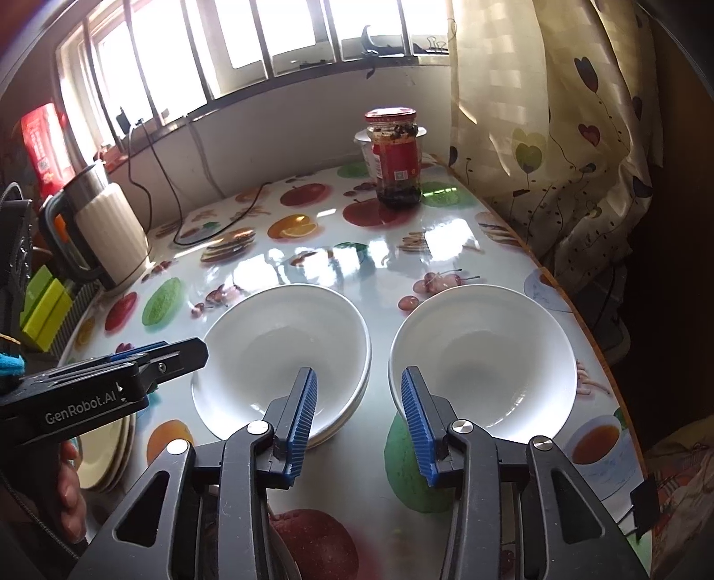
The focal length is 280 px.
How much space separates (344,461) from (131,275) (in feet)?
1.58

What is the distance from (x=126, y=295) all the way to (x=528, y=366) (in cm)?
56.0

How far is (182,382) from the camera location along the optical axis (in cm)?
22.6

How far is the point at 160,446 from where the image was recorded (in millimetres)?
180

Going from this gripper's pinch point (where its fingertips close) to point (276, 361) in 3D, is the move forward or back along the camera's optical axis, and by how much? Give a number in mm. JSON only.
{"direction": "forward", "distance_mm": 45}

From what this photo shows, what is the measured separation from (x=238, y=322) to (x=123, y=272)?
39.5 centimetres

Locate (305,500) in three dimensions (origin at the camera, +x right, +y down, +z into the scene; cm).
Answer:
(-3.5, 13.4, 14.8)

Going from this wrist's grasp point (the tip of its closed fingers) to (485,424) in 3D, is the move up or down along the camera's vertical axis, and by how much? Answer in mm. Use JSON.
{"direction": "down", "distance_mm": 43}

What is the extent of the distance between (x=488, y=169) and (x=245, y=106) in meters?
0.49

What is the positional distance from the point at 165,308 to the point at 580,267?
2.169 ft

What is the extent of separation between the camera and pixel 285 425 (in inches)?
3.13

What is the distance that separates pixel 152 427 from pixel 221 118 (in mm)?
565

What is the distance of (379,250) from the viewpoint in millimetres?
306

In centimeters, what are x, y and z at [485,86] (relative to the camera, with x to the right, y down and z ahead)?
(21.5, -36.0, 31.2)

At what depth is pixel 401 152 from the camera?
0.30 meters

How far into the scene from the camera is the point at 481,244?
0.28 meters

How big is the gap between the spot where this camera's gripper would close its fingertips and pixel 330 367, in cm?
3.9

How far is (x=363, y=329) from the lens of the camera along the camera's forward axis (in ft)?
0.49

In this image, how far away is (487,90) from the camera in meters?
0.31

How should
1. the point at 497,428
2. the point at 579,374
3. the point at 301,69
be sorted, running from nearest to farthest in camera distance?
the point at 497,428 → the point at 579,374 → the point at 301,69

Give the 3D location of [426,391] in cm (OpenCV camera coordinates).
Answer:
(2.6, 3.3, 9.7)

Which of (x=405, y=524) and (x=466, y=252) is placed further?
(x=466, y=252)

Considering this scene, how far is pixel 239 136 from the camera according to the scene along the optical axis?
46.5 cm

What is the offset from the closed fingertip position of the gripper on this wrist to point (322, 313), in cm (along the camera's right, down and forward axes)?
(-2.2, -3.0, 4.3)

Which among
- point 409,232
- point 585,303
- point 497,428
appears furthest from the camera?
point 585,303

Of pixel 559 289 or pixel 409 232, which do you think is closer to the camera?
pixel 559 289

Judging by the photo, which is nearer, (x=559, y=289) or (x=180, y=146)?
(x=559, y=289)
